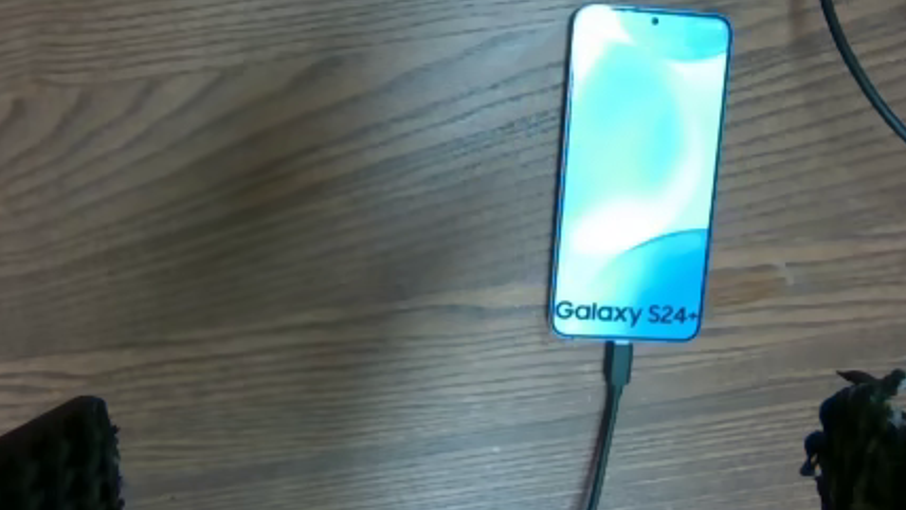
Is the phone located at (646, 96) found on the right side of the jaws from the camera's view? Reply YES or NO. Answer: YES.
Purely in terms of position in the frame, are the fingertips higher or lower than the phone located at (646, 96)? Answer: Lower.
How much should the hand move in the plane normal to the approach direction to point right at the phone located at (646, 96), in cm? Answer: Right: 9.3 cm / down: 2.9 cm.
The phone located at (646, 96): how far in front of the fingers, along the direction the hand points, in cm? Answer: 23.8 cm.
